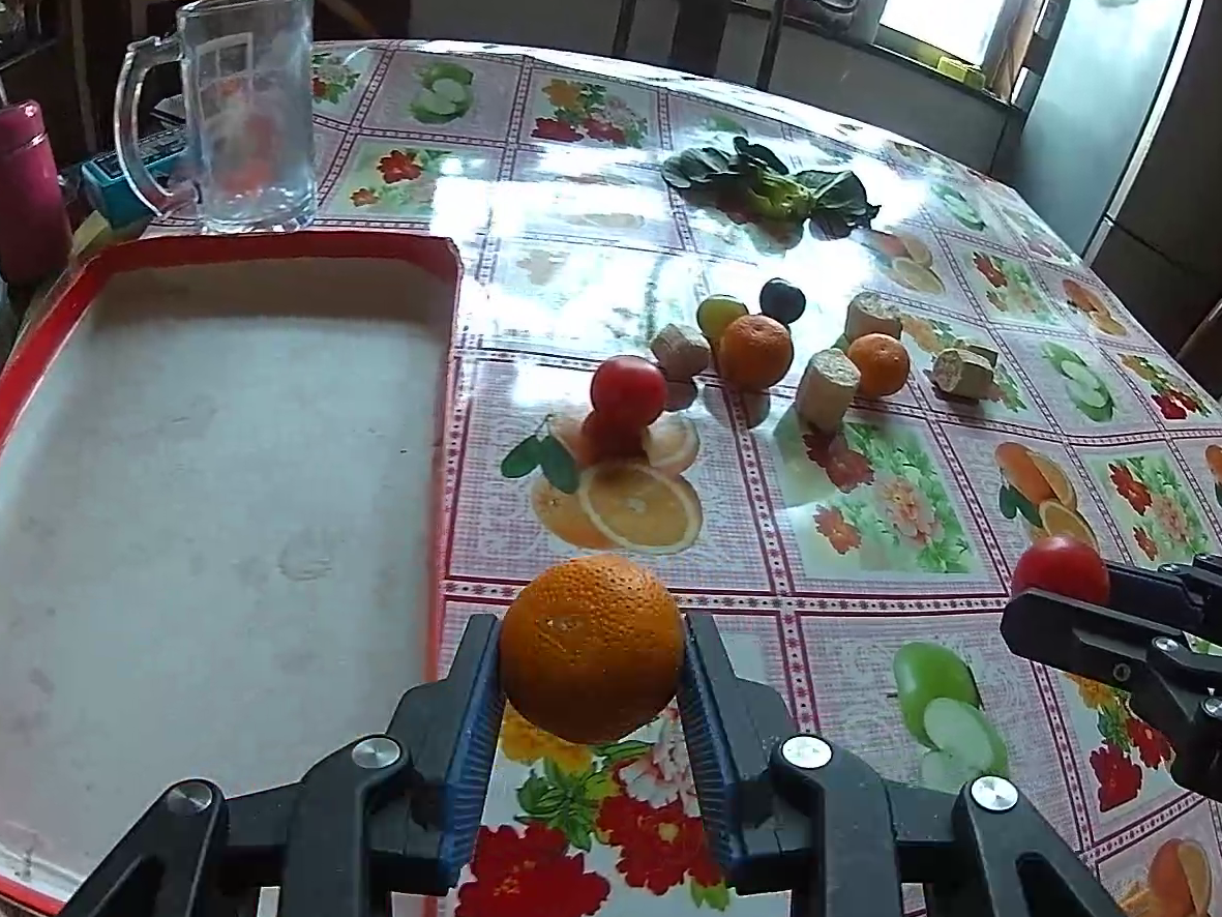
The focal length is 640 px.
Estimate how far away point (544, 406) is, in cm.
27.0
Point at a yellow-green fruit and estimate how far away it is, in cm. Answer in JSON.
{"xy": [720, 313], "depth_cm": 31.0}
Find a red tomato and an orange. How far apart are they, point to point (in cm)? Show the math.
Red tomato: pixel (1065, 565), depth ≈ 13.6 cm
Orange: pixel (594, 636), depth ≈ 10.3 cm
Gap in the image plane ≈ 12.8 cm
Depth gap = 13.6 - 10.3 = 3.3 cm
Straight-line distance = √(gap in the image plane² + depth gap²) = √(12.8² + 3.3²) = 13.2 cm
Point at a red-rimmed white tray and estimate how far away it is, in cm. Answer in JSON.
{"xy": [168, 565], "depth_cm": 18.5}
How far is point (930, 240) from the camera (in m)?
0.470
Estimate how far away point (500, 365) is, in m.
0.283
